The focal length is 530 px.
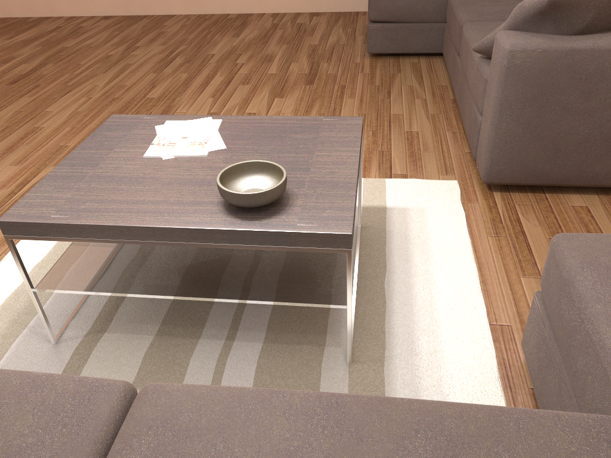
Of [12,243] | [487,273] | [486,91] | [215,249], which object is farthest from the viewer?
[486,91]

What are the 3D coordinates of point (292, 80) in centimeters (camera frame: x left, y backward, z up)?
(11, -429, 120)

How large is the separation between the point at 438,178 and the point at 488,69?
61cm

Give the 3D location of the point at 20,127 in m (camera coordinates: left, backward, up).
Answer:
(2.01, -3.73, 0.72)

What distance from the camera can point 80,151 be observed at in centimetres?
204

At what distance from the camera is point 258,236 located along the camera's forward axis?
1559 millimetres

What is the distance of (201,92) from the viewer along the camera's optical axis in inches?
164

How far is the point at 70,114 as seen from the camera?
3.89m

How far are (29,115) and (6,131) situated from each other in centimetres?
28

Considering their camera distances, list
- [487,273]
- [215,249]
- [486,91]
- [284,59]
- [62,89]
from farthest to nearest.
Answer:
[284,59] > [62,89] > [486,91] > [487,273] > [215,249]

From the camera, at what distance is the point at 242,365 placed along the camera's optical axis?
1.84m

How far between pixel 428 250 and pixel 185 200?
1.14 meters

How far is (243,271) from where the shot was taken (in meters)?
1.85

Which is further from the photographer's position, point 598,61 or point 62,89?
point 62,89

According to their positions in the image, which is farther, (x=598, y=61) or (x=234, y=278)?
(x=598, y=61)

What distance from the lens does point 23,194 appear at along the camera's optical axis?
9.61 feet

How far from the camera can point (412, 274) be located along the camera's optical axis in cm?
221

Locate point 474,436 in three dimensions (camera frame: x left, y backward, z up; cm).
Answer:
(-31, -96, -38)

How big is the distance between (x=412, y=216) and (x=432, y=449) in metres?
1.71

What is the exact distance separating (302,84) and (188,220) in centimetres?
285

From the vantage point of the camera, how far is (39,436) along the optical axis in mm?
1008

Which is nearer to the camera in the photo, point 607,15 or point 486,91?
point 607,15

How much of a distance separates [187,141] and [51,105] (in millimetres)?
2573
